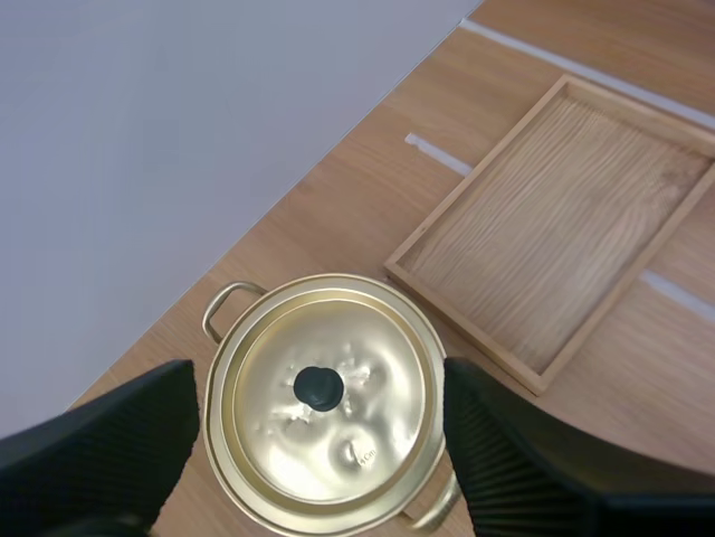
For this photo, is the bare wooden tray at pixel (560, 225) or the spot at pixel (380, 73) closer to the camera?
The bare wooden tray at pixel (560, 225)

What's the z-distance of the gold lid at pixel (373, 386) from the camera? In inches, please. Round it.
11 in

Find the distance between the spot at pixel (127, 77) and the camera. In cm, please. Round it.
28 cm

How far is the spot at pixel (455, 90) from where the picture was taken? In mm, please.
469 mm

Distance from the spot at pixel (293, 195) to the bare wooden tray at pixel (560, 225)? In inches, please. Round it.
10 in

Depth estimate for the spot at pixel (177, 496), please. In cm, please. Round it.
36 cm

